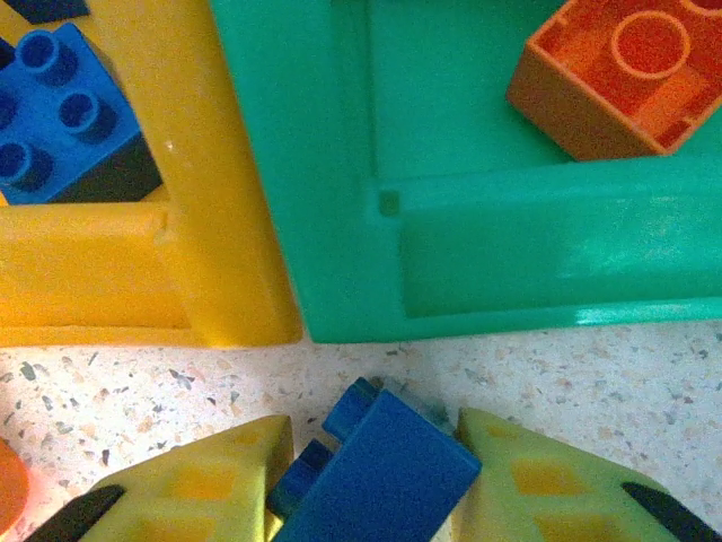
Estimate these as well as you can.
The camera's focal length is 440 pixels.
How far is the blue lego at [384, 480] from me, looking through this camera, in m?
0.068 m
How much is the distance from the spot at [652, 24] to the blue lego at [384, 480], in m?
0.090 m
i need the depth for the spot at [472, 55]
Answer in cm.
10.2 cm
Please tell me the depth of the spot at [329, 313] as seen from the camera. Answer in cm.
6.1 cm
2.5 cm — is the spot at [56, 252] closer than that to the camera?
Nope
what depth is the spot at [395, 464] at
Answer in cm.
6.9 cm
